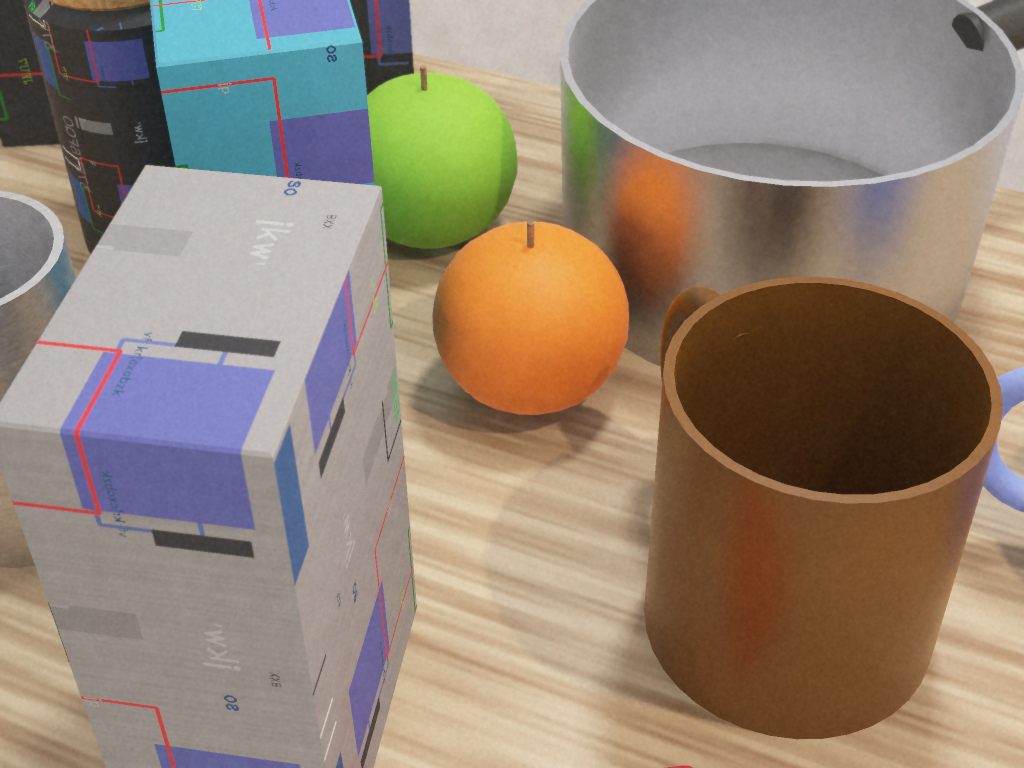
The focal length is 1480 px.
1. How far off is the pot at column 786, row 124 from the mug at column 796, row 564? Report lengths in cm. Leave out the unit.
31.9
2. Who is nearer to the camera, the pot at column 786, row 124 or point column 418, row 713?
point column 418, row 713
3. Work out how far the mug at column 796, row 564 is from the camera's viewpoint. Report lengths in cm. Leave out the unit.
39.0
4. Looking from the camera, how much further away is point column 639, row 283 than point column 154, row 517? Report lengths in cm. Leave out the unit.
22.8
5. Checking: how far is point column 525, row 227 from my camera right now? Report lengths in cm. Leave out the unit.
52.4
